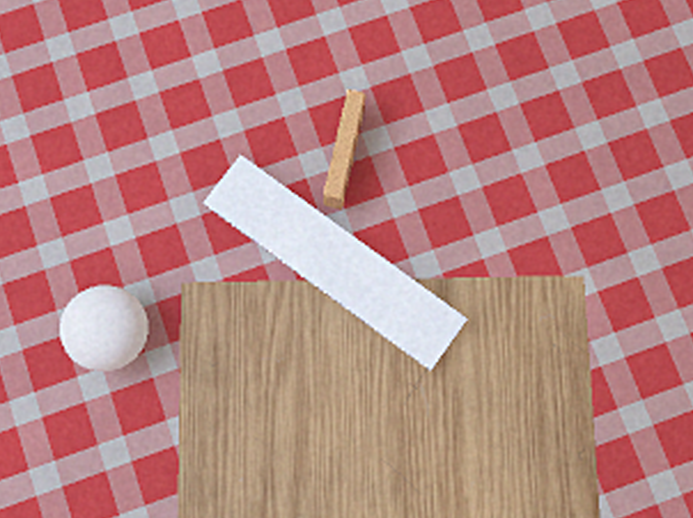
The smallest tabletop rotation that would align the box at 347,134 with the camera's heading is 12°.
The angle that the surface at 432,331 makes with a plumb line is 90°.
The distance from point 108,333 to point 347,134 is 155 millimeters.
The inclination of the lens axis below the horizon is 80°.
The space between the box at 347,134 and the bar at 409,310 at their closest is 5 millimeters.
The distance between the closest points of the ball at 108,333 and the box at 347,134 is 107 millimeters.
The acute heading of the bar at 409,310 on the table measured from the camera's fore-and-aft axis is 54°.
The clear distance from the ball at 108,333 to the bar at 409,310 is 61 millimeters.
